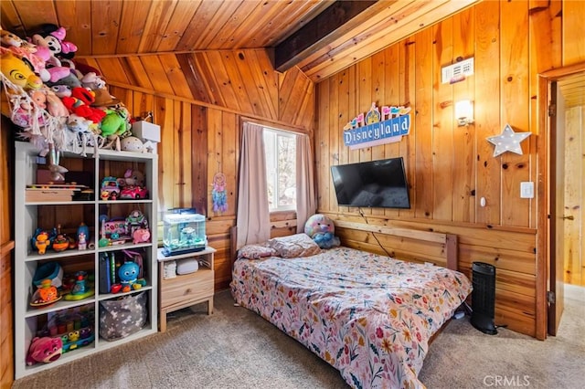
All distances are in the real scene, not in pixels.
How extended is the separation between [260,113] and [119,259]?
7.50 ft

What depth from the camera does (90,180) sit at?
6.81ft

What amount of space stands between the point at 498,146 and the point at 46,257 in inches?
143

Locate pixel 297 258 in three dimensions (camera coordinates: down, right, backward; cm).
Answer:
(73, 6, -282)

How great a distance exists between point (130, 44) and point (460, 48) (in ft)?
10.2

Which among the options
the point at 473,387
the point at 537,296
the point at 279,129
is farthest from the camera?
the point at 279,129

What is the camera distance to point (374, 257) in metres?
2.87

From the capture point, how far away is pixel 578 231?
3219mm

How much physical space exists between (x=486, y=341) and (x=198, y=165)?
312 cm

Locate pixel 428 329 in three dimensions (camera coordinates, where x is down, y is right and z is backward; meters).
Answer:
(0.91, 0.91, -1.67)

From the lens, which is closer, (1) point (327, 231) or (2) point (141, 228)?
(2) point (141, 228)

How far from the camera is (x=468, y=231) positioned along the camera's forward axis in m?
2.42

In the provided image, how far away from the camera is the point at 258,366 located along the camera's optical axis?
5.65ft

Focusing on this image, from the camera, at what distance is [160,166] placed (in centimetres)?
253

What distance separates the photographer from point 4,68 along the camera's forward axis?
50.0 inches

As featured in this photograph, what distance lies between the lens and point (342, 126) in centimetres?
357

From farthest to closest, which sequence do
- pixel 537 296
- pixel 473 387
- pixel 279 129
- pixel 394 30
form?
1. pixel 279 129
2. pixel 394 30
3. pixel 537 296
4. pixel 473 387

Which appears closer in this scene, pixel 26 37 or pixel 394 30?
pixel 26 37

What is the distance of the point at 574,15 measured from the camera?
188 cm

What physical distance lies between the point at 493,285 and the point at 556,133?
4.55 ft

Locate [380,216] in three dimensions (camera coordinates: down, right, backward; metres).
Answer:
(0.28, 1.11, -3.13)

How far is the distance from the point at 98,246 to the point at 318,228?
94.5 inches

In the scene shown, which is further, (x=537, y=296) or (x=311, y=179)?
(x=311, y=179)
